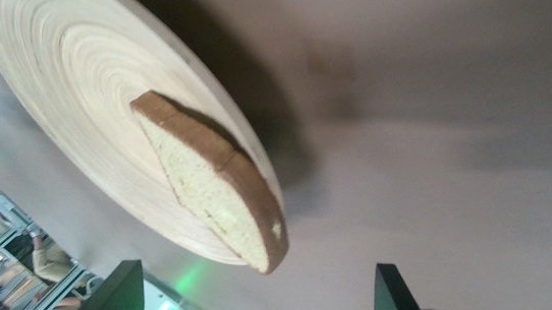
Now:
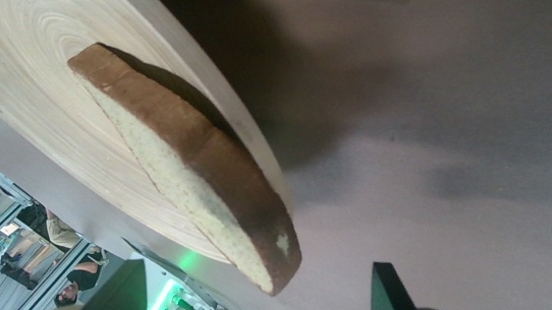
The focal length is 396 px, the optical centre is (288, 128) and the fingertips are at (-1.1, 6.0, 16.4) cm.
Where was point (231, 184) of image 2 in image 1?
[246, 186]
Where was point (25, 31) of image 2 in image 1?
[92, 78]
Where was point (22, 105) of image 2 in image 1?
[74, 132]
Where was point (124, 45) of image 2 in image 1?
[172, 93]
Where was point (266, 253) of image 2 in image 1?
[266, 234]
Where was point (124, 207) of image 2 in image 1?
[146, 219]
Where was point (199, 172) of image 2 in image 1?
[225, 178]
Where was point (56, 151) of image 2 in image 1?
[94, 171]
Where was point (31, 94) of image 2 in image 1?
[82, 124]
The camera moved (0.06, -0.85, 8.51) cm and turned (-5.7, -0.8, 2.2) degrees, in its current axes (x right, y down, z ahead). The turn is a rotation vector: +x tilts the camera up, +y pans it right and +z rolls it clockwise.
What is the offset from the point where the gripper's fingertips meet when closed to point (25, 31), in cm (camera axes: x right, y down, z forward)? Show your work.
Same point in image 1: (92, 78)
Lens distortion: small
Without the rotation = (92, 78) rotated by (5.7, 0.8, -2.2) degrees = (93, 45)
Shift in x = 93 - 25 = 68 px
Pixels from centre = 93 - 288 = -195 px
Depth = (focal length * move right - pixels from centre * move ahead) / shift = (396 * 0.06 - (-195) * 8.51) / 68 = (23.76 - (-1659.45)) / 68 = 1683.21 / 68 = 24.8 cm
Right of the camera ≈ -16.7 cm
Down from the camera ≈ -6.2 cm
From the fingertips = (right, down, depth) - fingertips = (-16.7, -6.2, 24.8) - (-1.1, 6.0, 16.4) = (-15.6, -12.2, 8.4) cm
Between the fingers? no
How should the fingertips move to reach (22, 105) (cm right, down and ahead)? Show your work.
Same point in image 1: (74, 132)
Lens distortion: small
Without the rotation = (74, 132) rotated by (5.7, 0.8, -2.2) degrees = (80, 101)
Shift in x = 80 - 22 = 58 px
Pixels from centre = 80 - 288 = -208 px
Depth = (focal length * move right - pixels from centre * move ahead) / shift = (396 * 0.06 - (-208) * 8.51) / 58 = (23.76 - (-1770.08)) / 58 = 1793.84 / 58 = 30.9 cm
Right of the camera ≈ -21.0 cm
Down from the camera ≈ -1.9 cm
From the fingertips = (right, down, depth) - fingertips = (-21.0, -1.9, 30.9) - (-1.1, 6.0, 16.4) = (-19.9, -7.9, 14.5) cm
Between the fingers? no
